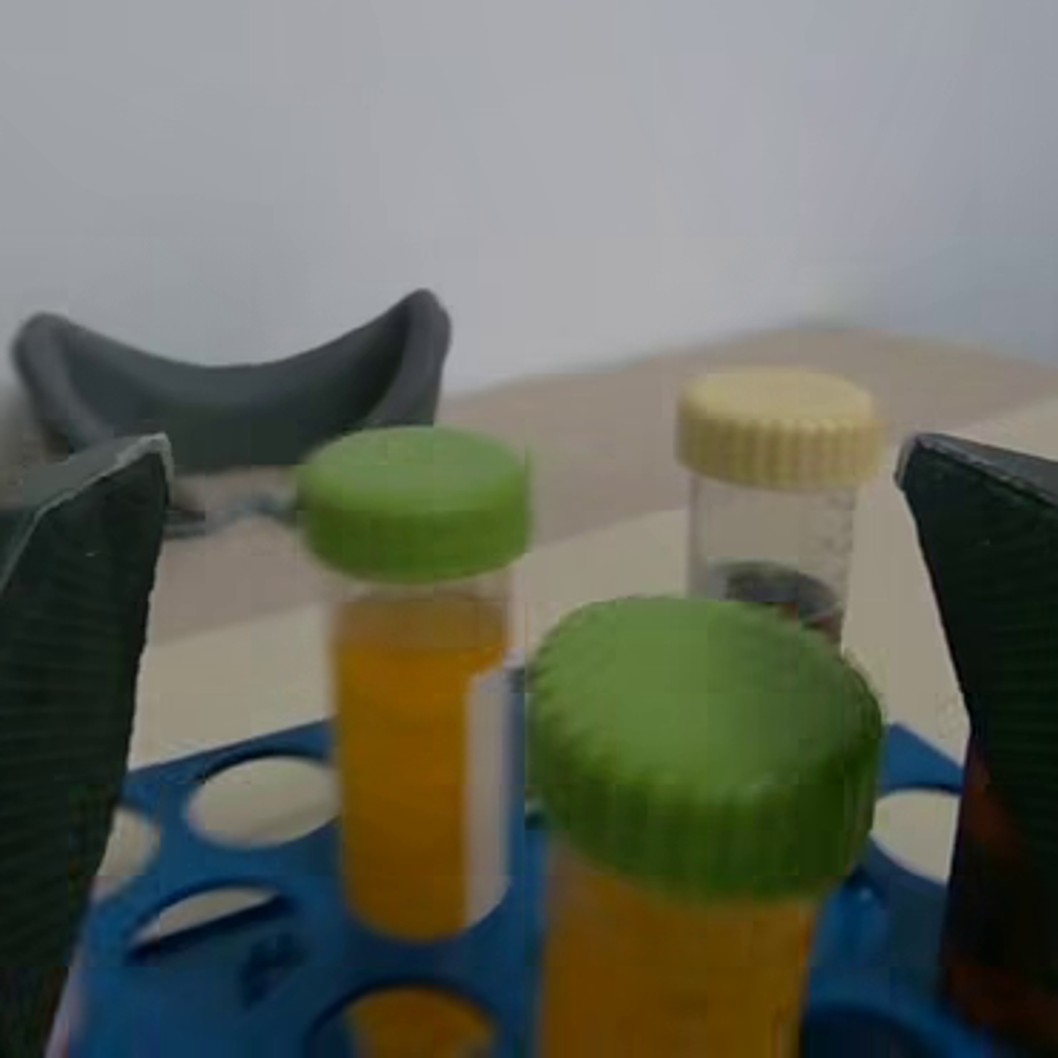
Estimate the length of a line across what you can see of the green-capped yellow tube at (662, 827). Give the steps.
Real size ≈ 3.0 cm
Edge pixels: (546, 827), (871, 827)
Apparent size = 871 - 546 = 325 px
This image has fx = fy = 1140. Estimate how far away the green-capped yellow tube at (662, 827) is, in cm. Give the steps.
Depth = focal length × real size / apparent size = 1140 × 3.0 / 325 = 10.5 cm
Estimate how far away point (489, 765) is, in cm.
17.2
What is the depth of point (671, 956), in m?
0.107
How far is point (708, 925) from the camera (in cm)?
10.5
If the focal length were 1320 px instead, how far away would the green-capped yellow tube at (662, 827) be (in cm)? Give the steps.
Depth = focal length × real size / apparent size = 1320 × 3.0 / 325 = 12.2 cm
